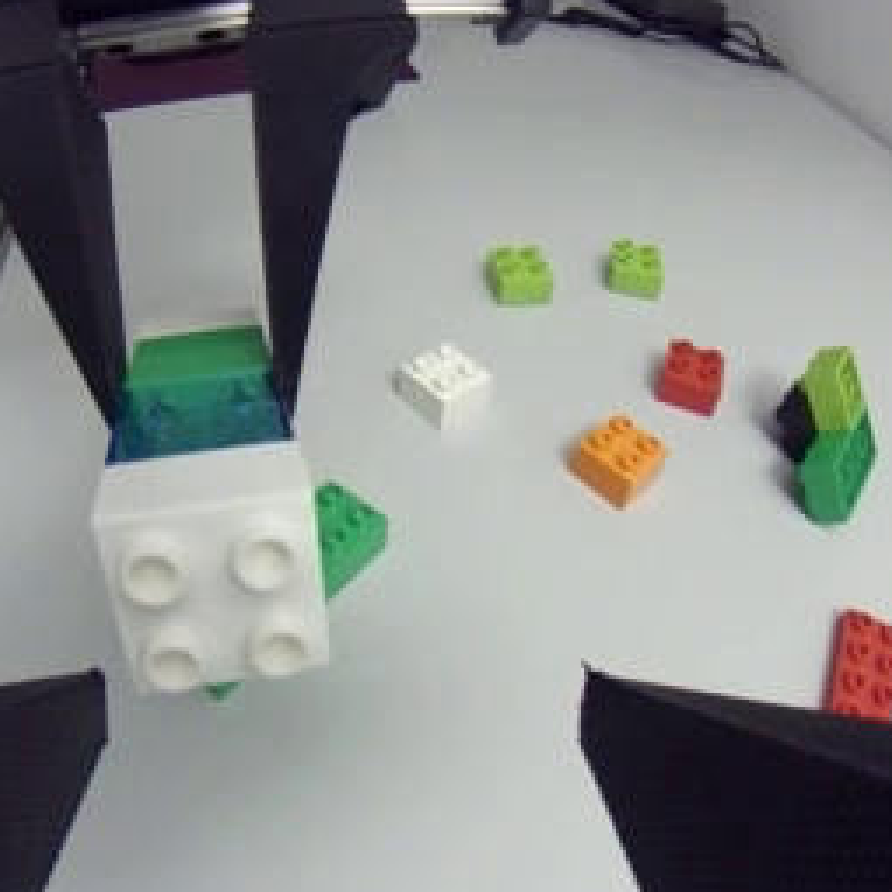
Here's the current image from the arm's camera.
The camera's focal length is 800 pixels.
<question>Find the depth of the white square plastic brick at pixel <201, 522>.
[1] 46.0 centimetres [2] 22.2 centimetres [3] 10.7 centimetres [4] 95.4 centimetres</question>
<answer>3</answer>
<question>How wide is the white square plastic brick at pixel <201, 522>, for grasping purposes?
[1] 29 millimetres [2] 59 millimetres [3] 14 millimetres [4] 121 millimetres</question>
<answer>1</answer>
